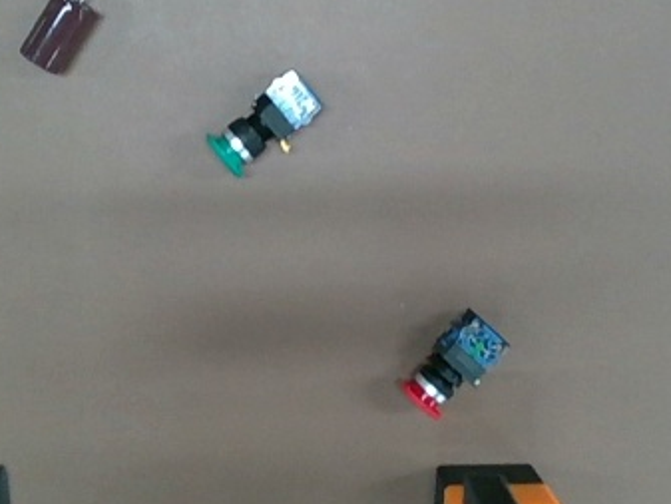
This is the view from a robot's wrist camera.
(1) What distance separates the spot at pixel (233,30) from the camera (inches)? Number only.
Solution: 20.7
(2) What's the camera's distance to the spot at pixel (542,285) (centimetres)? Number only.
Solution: 58.4
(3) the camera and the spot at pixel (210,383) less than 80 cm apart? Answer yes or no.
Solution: Yes.
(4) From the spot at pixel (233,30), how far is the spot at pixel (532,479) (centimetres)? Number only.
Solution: 40.2
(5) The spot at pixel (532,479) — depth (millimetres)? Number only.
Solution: 606
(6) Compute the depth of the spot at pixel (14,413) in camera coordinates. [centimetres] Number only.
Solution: 57.4
